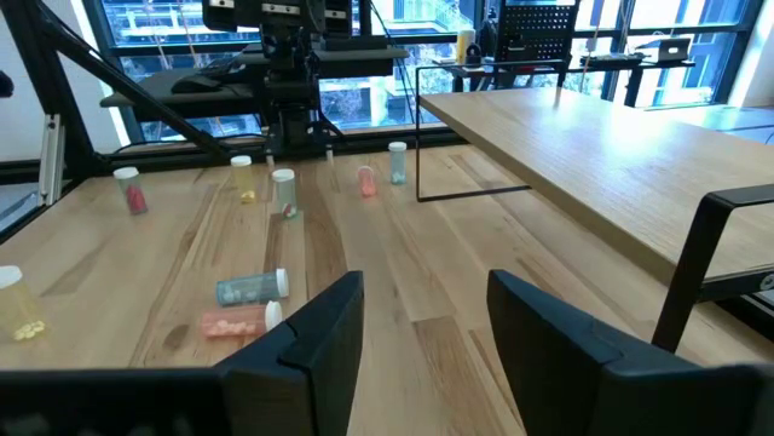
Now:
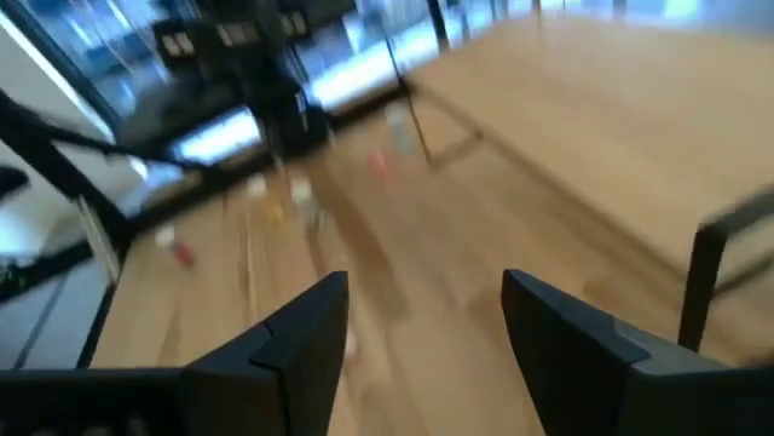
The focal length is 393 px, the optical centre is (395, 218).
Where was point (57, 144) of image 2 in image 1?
[62, 59]
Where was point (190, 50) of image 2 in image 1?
[230, 5]
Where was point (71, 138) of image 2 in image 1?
[79, 56]
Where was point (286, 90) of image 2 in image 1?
[305, 96]
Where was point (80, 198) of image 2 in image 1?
[55, 117]
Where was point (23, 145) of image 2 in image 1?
[27, 41]
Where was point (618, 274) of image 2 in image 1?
hidden
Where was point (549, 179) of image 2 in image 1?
[542, 181]
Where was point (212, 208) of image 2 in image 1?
[185, 176]
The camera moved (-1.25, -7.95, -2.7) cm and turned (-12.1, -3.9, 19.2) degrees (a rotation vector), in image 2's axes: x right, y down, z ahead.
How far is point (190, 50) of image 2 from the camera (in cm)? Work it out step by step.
Match in image 1: (230, 5)
Lens distortion: small
Without the rotation = (230, 5) rotated by (12.1, 3.9, -19.2) degrees = (160, -33)
Shift in y = -33 − 50 = -83 px
Pixels from centre = -33 − 218 = -251 px
Depth = (focal length × move down − pixels from centre × move ahead) ÷ shift = (393 × (-7.95) − (-251) × (-2.7)) ÷ (-83) = (-3124.35 − 677.7) ÷ (-83) = -3802.05 ÷ (-83) = 45.8 cm
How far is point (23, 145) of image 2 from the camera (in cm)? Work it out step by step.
Match in image 1: (27, 41)
Lens distortion: small
Without the rotation = (27, 41) rotated by (12.1, 3.9, -19.2) degrees = (-5, 85)
Shift in y = 85 − 145 = -60 px
Pixels from centre = 85 − 218 = -133 px
Depth = (focal length × move down − pixels from centre × move ahead) ÷ shift = (393 × (-7.95) − (-133) × (-2.7)) ÷ (-60) = (-3124.35 − 359.1) ÷ (-60) = -3483.45 ÷ (-60) = 58.1 cm
